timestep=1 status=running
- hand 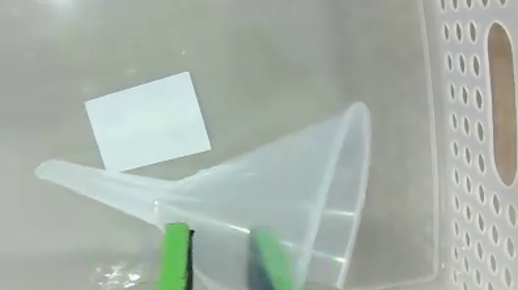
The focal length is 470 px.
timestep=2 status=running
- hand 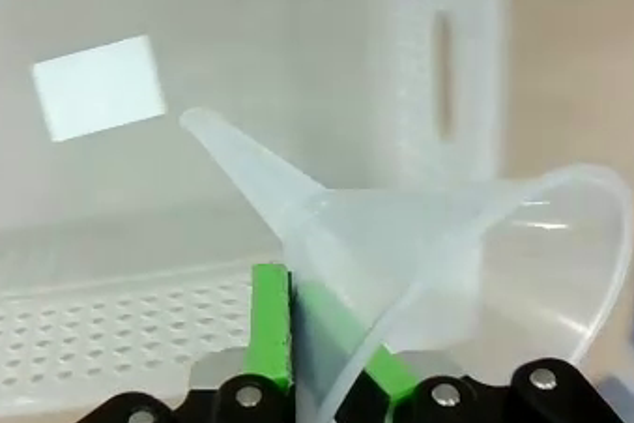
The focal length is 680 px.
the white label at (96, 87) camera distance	11.2 inches
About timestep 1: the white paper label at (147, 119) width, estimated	1.4 inches
